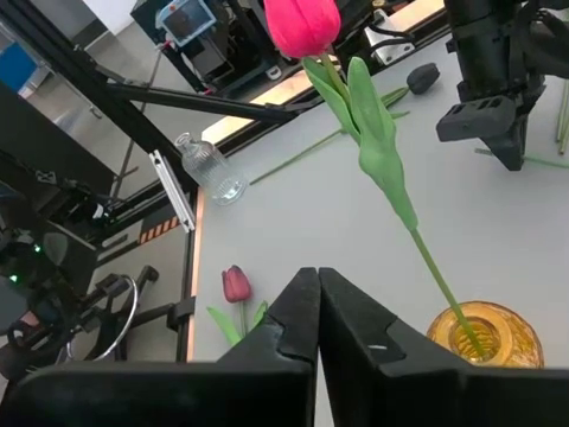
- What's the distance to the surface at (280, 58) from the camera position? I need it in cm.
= 273.7
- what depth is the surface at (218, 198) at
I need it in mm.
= 639
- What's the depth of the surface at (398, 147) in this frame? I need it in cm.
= 51.2
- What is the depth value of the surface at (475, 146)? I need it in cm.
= 44.9
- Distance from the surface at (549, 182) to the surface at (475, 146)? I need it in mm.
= 93
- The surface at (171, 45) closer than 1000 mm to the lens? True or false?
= False
